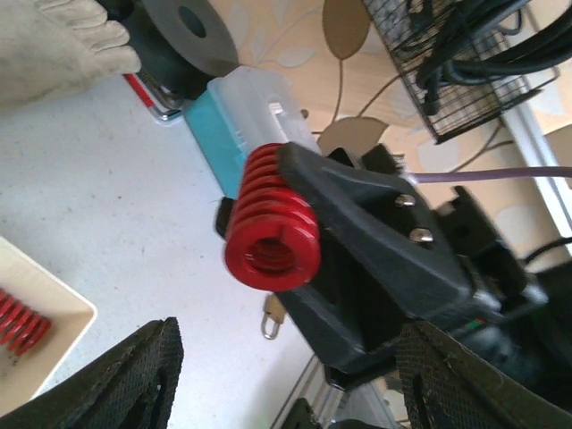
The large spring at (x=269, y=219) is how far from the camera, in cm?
The estimated depth of the large spring at (x=269, y=219) from the camera is 11.0 cm.
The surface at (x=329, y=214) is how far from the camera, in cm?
The estimated depth of the surface at (x=329, y=214) from the camera is 12.2 cm.
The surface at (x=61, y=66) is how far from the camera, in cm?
The estimated depth of the surface at (x=61, y=66) from the camera is 37.0 cm.
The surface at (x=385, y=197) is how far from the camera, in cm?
The estimated depth of the surface at (x=385, y=197) from the camera is 15.1 cm.
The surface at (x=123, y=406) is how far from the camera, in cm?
The estimated depth of the surface at (x=123, y=406) from the camera is 6.5 cm.
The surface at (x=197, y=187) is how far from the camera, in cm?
The estimated depth of the surface at (x=197, y=187) from the camera is 50.9 cm.
